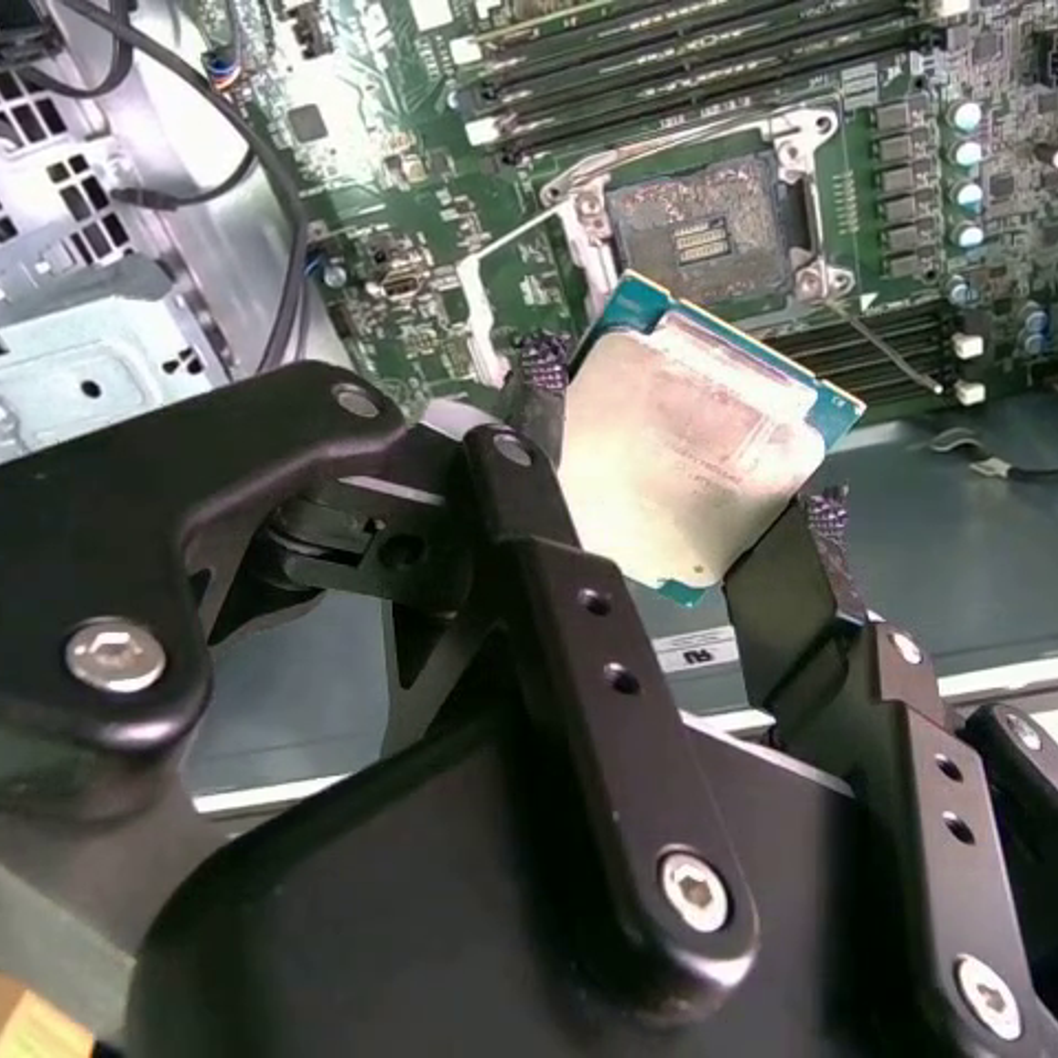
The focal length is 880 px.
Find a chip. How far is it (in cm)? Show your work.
Pixel: (704, 232)
Edge pixels: (621, 253), (783, 220)
Size in pixels = √((783 - 621)² + (253 - 220)²) = 165 px
True size ≈ 5.8 cm
Distance = focal length · true size / size in pixels = 880 · 5.8 / 165 = 30.9 cm
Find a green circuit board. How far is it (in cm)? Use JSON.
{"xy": [748, 153], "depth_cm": 29.4}
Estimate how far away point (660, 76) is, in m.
0.28
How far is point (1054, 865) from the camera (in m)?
0.10
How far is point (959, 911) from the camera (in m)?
0.07
